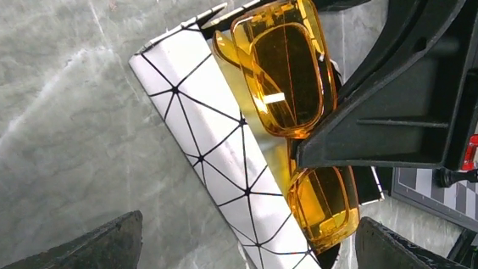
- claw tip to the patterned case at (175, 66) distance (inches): 3
